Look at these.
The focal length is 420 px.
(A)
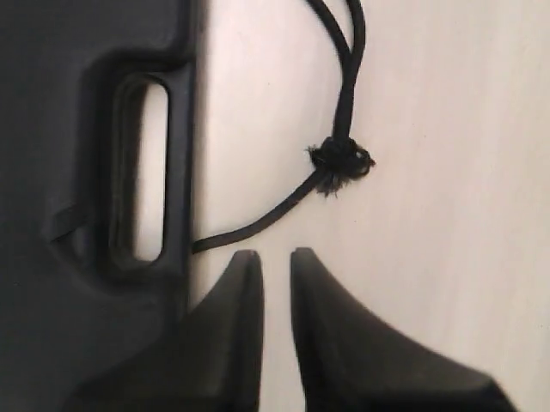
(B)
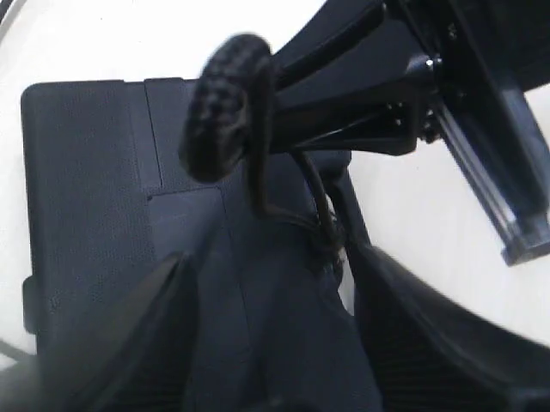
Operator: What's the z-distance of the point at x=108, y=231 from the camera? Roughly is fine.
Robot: Approximately 9 inches.
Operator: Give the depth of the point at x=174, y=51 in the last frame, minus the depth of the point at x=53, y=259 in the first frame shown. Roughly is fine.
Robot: 6 inches.
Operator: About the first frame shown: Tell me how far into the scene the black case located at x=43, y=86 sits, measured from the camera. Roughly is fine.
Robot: Approximately 7 inches.
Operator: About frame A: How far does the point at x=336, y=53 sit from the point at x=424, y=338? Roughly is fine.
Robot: Approximately 7 inches.
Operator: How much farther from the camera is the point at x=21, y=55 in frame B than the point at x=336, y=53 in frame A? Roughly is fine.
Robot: 3 inches.
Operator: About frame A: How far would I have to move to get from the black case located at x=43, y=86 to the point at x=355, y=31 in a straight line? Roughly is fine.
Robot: Approximately 6 inches.
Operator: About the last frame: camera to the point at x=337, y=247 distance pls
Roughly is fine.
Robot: Approximately 10 inches.
